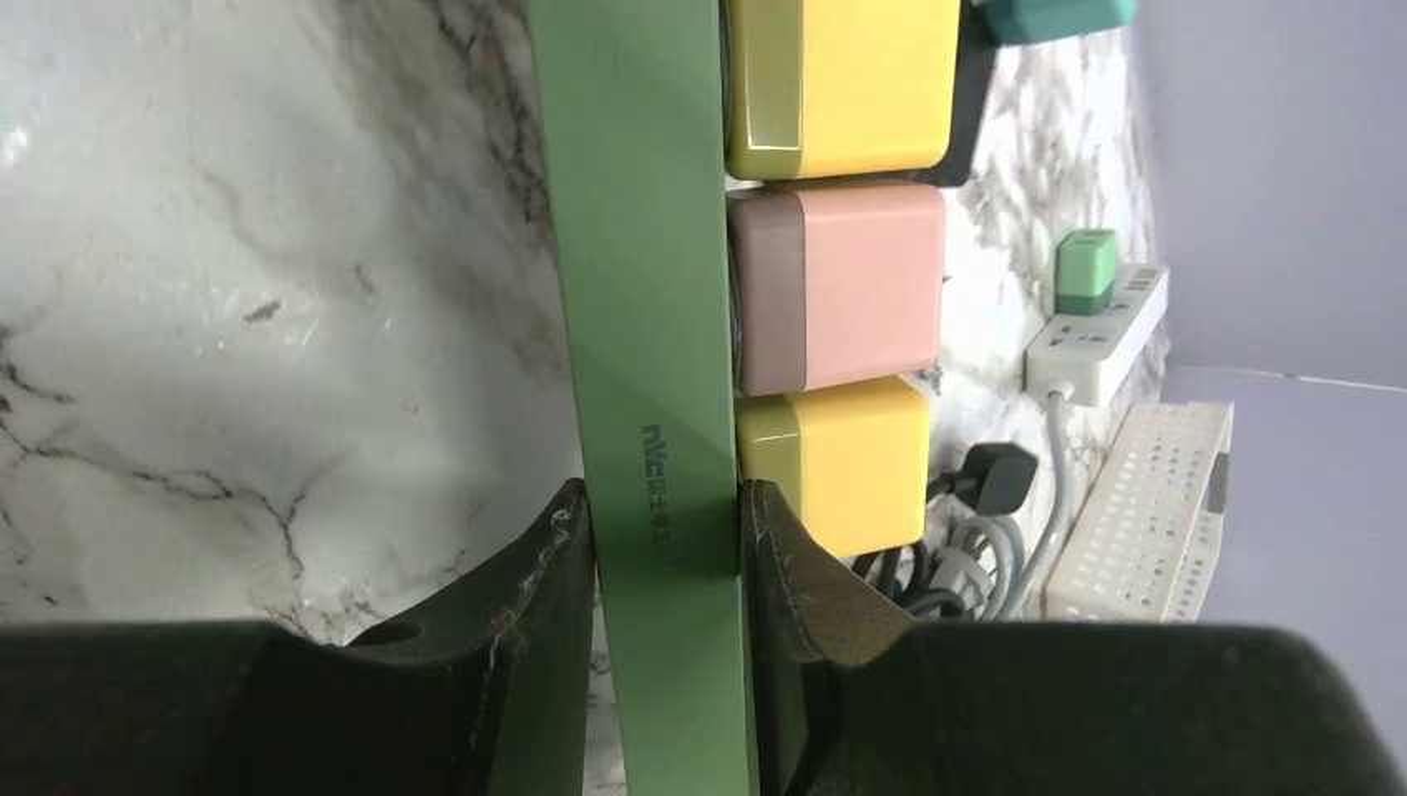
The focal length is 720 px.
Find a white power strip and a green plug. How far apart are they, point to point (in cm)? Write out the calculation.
White power strip: pixel (1082, 352), depth ≈ 43.4 cm
Green plug: pixel (1087, 252), depth ≈ 45.3 cm
Difference in the image plane ≈ 6.6 cm
Depth difference = 45.3 - 43.4 = 1.9 cm
Total distance = √(difference in the image plane² + depth difference²) = √(6.6² + 1.9²) = 6.9 cm
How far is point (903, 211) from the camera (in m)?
0.14
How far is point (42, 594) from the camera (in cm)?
11.6
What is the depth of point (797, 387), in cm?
15.0
